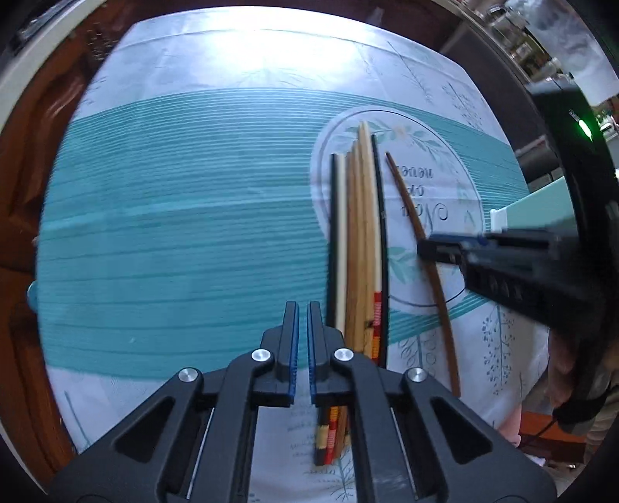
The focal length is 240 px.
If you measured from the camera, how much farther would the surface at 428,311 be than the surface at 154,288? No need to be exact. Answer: 4 cm farther.
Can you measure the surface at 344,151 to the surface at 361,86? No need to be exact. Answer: About 10 cm.
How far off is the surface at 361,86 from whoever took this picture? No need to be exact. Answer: About 20 cm from the camera.
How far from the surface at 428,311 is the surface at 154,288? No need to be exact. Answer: Somewhere around 19 cm.
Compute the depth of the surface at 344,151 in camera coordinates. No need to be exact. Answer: Roughly 17 cm.
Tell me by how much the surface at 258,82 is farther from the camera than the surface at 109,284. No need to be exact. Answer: It's 6 cm farther away.
